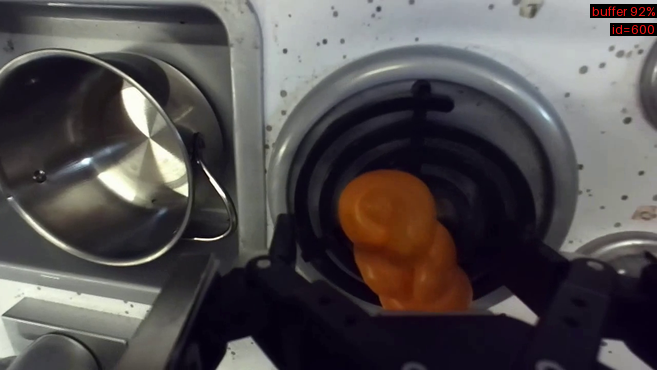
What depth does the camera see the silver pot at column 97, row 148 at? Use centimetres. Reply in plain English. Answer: The silver pot at column 97, row 148 has a depth from the camera of 26 cm.
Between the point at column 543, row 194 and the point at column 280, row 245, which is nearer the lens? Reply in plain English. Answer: Measured from the camera, the closer of the point at column 280, row 245 and the point at column 543, row 194 is the point at column 280, row 245.
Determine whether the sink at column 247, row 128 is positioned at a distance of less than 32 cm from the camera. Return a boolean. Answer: True
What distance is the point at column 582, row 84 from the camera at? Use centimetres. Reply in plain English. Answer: The scene depth at the point at column 582, row 84 is 15 cm.
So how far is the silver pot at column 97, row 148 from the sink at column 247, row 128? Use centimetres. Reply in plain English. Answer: The segment joining the silver pot at column 97, row 148 and the sink at column 247, row 128 has a length of 15 cm.
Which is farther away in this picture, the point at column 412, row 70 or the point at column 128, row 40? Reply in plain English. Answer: Of the point at column 412, row 70 and the point at column 128, row 40, the more distant from the viewpoint is the point at column 128, row 40.
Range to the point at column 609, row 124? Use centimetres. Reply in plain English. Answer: The estimated depth of the point at column 609, row 124 from the camera is 15 cm.
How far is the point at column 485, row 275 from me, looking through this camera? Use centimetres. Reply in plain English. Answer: The range from the camera to the point at column 485, row 275 is 17 cm.
